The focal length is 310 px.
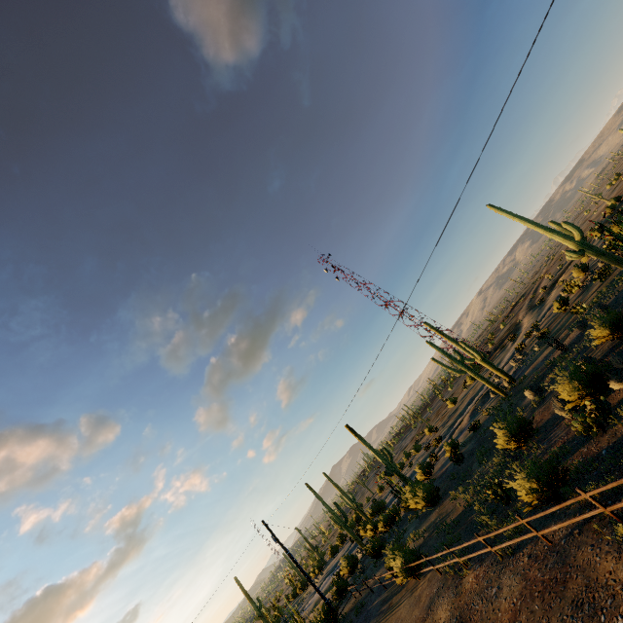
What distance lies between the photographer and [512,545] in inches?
432

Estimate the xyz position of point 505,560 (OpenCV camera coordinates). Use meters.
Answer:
(6.66, 8.53, 10.68)

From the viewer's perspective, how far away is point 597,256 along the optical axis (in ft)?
68.9

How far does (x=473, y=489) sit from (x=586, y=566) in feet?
39.6

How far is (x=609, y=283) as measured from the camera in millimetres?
25844

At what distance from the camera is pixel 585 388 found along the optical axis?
1278cm

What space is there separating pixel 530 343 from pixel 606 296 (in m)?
16.2

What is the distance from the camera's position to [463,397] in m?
64.2

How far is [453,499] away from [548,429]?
8718 mm

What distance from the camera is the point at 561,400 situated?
1468 centimetres

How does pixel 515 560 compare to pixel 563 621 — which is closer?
pixel 563 621

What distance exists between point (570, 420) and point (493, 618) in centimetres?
934

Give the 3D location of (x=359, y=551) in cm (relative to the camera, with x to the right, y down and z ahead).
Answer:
(544, 2711, 3519)

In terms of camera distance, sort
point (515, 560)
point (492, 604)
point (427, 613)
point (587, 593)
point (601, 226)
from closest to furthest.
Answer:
point (587, 593), point (492, 604), point (515, 560), point (427, 613), point (601, 226)

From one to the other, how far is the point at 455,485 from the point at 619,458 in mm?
15723

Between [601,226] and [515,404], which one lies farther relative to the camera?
[515,404]

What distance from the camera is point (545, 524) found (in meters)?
10.1

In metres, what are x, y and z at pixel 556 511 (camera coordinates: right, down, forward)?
(8.02, 6.55, 10.20)

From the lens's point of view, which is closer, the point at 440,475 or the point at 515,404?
the point at 515,404

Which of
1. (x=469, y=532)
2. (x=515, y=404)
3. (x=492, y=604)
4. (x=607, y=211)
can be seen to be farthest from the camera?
(x=607, y=211)

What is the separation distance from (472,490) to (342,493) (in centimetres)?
3080

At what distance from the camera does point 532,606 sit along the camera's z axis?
318 inches

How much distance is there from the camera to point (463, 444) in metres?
28.7
